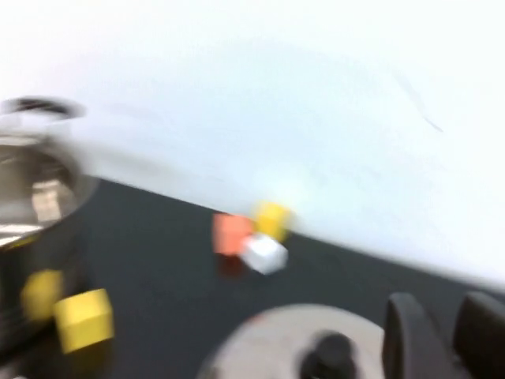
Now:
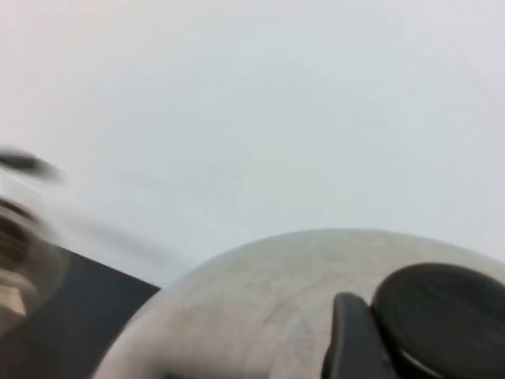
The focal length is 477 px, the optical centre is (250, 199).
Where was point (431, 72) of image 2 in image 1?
[321, 25]
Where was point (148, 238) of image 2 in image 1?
[125, 152]
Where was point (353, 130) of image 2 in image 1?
[274, 65]
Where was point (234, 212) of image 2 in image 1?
[193, 128]
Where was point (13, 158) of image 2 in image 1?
[16, 102]
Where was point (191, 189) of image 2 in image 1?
[157, 113]
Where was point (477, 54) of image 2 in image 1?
[349, 12]
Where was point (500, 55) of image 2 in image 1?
[363, 14]
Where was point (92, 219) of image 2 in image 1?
[75, 141]
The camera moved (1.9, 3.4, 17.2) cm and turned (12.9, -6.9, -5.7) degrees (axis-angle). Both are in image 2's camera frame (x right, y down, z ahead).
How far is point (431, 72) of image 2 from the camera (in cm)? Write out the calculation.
Match in image 1: (321, 25)
Lens distortion: small
With the camera's turn undone = (321, 25) rotated by (-12.9, 6.9, 5.7) degrees = (387, 147)
Disparity in y = 147 − 72 = 75 px
Pixels from centre = 147 − 199 = -52 px
Depth = (focal length × move down − pixels from centre × move ahead) / disparity = (477 × 3.4 − (-52) × 17.2) / 75 = (1621.8 − (-894.4)) / 75 = 2516.2 / 75 = 33.5 cm
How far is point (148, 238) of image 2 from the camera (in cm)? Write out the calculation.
Match in image 1: (125, 152)
Lens distortion: small
With the camera's turn undone = (125, 152) rotated by (-12.9, 6.9, 5.7) degrees = (185, 251)
Disparity in x = 185 − 148 = 37 px
Pixels from centre = 185 − 250 = -65 px
Depth = (focal length × move right − pixels from centre × move ahead) / disparity = (477 × 1.9 − (-65) × 17.2) / 37 = (906.3 − (-1118)) / 37 = 2024.3 / 37 = 54.7 cm
